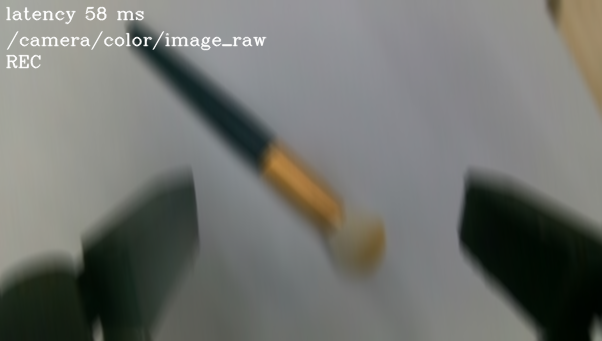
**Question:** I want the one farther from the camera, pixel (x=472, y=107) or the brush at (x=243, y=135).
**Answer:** pixel (x=472, y=107)

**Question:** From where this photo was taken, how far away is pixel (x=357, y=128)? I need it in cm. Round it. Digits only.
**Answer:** 17

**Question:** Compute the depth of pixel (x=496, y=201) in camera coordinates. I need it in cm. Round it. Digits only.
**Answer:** 8

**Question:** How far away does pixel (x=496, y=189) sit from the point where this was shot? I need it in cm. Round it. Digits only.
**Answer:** 8

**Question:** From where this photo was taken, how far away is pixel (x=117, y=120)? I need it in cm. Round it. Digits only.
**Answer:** 16

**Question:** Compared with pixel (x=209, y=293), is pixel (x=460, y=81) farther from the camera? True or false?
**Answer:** True.

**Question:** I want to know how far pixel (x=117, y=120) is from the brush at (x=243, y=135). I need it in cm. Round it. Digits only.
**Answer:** 7

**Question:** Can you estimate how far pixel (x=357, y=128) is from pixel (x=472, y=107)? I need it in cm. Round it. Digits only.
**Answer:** 7

